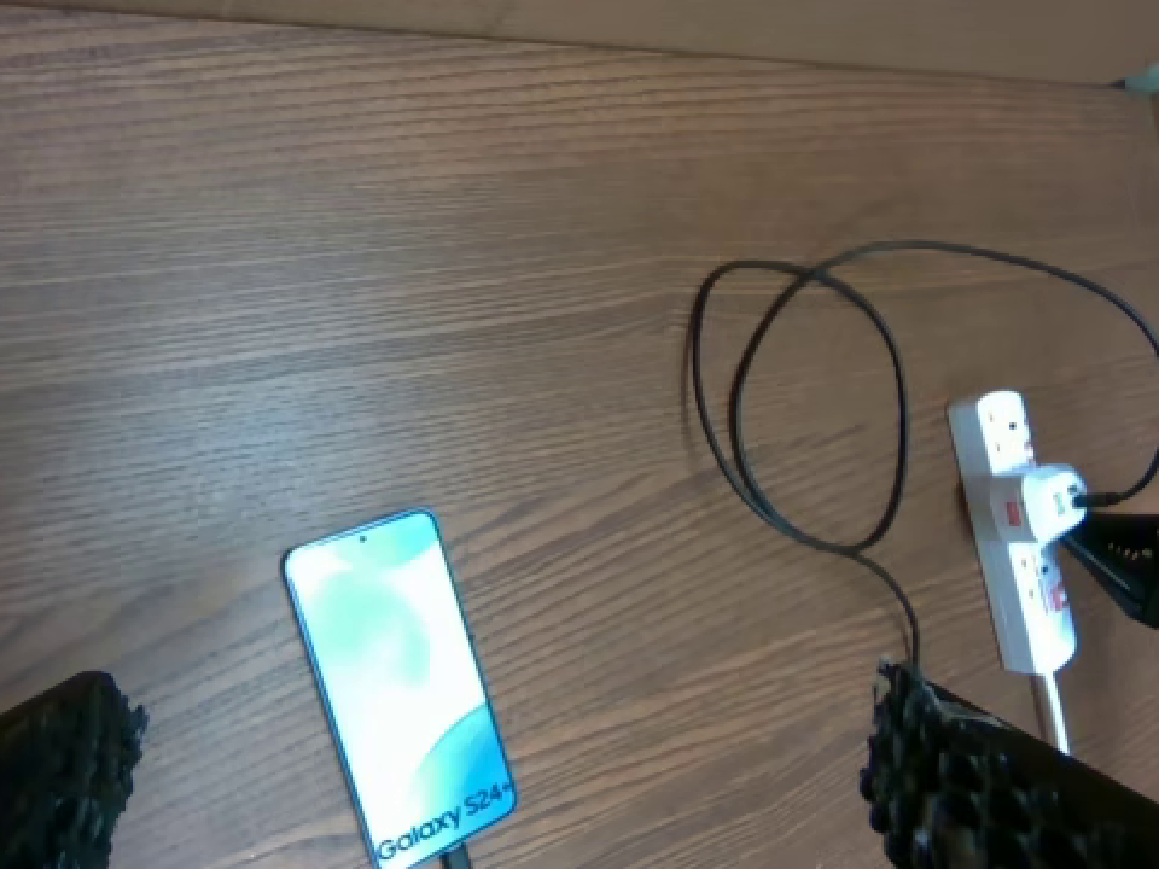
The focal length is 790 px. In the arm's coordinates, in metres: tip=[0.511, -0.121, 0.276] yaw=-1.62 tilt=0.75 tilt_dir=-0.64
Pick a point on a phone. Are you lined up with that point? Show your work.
Phone: pixel (370, 580)
Going straight down, the gripper lands at: (207, 589)
Gap right in the image ~ 0.071 m
Gap up in the image ~ 0.004 m
Image right, in the arm's axes = (cos(yaw), sin(yaw)) = (cos(-1.62), sin(-1.62)) = (-0.049, -0.999)
Image up, in the arm's axes = (-sin(yaw), cos(yaw)) = (0.999, -0.049)
Move = gap right * image right + gap up * image up = 0.071 * (-0.049, -0.999) + 0.004 * (0.999, -0.049) = (0.001, -0.071) m
Target = tip + move = (0.511, -0.121) + (0.001, -0.071) = (0.512, -0.192) m
Distance to move = sqrt(0.001**2 + (-0.071)**2) = 0.071 m
Lined up (within 0.02 m)? 0.071 >= 0.02, so no
